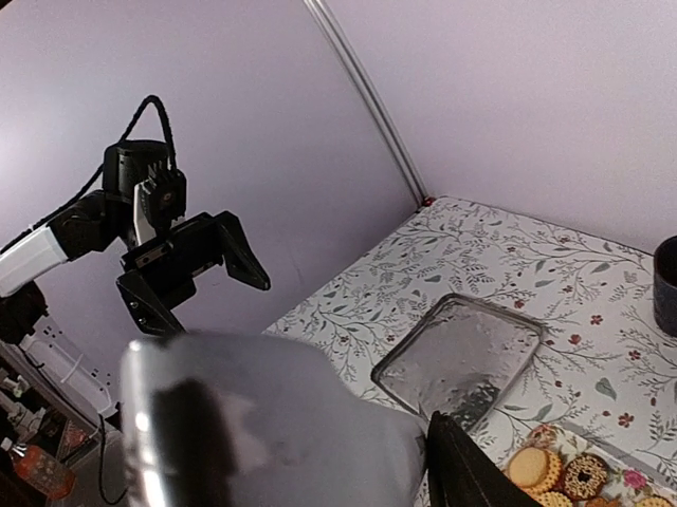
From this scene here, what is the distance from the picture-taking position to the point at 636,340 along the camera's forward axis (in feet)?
1.013

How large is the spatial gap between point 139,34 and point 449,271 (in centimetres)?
75.2

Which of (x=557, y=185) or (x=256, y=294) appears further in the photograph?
(x=256, y=294)

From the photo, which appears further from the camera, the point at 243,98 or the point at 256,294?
the point at 256,294

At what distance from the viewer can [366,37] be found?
65.0 cm

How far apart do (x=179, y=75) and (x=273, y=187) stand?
313 mm

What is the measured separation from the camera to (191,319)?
741 mm

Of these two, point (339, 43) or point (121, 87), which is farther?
point (339, 43)

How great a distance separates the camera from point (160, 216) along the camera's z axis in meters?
0.267

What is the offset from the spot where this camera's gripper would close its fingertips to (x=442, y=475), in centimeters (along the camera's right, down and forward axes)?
(2.5, 0.6, -1.5)

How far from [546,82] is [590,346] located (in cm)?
34.4

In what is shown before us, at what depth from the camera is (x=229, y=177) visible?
710 millimetres

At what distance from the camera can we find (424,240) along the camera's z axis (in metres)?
0.717

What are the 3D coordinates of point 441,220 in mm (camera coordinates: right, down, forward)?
(215, -65, 741)

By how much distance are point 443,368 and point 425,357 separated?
3.7 cm

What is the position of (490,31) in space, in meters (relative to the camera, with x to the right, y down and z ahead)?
(0.211, -0.310, 0.412)

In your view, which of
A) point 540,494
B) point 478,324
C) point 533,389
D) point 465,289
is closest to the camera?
point 540,494

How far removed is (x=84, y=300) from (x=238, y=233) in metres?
0.562

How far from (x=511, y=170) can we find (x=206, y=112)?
0.590 metres

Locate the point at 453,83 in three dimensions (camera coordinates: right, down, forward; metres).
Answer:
(0.194, -0.286, 0.551)

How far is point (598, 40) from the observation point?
0.288 metres

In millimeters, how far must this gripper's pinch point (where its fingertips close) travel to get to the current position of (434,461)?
26

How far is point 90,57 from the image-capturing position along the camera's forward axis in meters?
0.522

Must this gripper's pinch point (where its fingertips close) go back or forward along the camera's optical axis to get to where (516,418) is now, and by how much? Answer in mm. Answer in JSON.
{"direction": "forward", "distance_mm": 240}

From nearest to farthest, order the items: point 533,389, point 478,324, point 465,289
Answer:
point 533,389
point 478,324
point 465,289

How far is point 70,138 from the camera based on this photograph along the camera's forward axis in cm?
55.1

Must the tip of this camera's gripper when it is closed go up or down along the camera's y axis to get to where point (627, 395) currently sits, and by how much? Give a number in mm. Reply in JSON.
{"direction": "down", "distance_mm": 99}
